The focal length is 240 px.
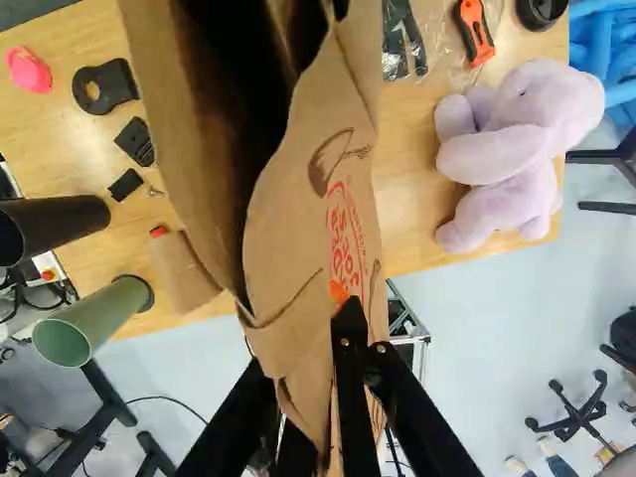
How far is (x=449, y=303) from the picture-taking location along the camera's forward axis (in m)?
1.388

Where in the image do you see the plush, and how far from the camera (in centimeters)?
(507, 149), 30.4 centimeters

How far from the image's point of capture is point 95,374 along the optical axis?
54.46 inches

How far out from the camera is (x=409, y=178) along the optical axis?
18.31 inches

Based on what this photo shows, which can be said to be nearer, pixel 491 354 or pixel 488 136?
pixel 488 136

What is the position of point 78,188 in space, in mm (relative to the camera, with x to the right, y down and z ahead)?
(-466, -113, 431)

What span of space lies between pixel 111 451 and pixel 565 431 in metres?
3.426

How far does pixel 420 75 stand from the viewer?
40.6 centimetres

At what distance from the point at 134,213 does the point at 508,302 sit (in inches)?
70.31

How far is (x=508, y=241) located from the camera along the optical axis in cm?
52.3

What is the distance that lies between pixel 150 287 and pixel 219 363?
1.155m

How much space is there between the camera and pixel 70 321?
33.3 cm

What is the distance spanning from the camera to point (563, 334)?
1518mm

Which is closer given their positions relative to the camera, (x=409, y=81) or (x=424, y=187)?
(x=409, y=81)

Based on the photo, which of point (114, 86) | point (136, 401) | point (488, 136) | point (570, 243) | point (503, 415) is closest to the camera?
point (488, 136)

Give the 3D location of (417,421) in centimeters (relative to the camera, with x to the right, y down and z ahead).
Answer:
(3.5, 6.7, 9.1)

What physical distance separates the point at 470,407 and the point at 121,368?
2.333 m

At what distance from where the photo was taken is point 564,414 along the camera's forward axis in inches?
70.49
